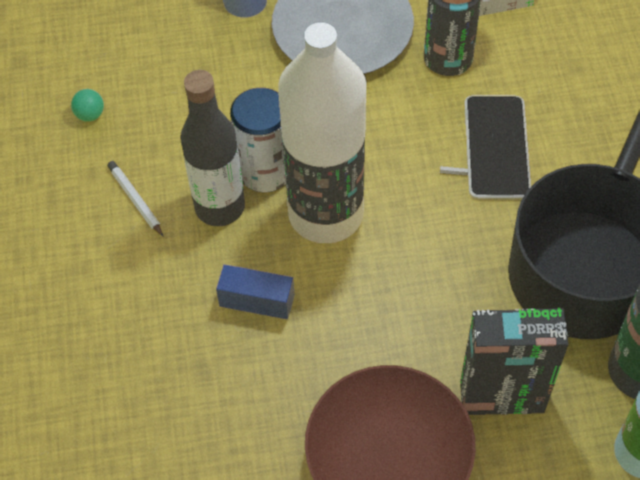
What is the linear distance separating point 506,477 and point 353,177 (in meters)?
0.351

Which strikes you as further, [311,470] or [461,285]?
[461,285]

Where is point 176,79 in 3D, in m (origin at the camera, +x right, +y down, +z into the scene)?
(-0.180, -0.201, 1.525)

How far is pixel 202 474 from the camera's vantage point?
1.258 metres

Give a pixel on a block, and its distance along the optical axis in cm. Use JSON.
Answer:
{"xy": [255, 291], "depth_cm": 132.0}

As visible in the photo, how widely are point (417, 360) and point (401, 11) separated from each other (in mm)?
481

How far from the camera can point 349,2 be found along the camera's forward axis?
158.0cm

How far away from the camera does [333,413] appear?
1.270 meters

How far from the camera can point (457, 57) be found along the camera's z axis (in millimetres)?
1482

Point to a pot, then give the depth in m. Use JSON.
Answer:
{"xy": [581, 243], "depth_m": 1.386}

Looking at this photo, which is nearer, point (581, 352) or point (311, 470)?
point (311, 470)

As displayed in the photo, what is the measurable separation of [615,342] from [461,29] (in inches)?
16.30

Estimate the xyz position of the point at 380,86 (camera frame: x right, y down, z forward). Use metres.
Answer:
(0.075, -0.190, 1.513)

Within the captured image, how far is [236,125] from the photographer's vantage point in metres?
1.339

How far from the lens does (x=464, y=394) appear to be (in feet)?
4.132

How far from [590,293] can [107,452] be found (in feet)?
1.812

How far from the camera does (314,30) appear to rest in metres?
1.157

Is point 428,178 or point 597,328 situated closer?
point 597,328

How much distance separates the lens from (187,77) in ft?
4.045
